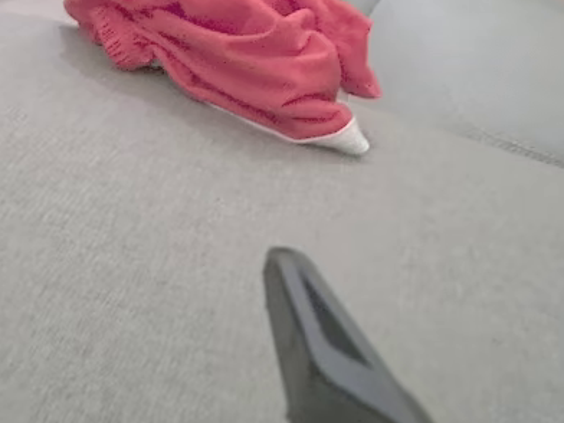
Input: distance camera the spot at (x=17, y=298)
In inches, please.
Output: 9.0 inches
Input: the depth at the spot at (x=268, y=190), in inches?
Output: 13.5 inches
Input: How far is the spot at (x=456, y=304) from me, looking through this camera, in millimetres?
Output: 309 millimetres
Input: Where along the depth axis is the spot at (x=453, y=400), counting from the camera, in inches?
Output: 10.2 inches
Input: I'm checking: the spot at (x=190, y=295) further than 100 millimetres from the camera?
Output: yes
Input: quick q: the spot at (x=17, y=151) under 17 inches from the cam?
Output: yes
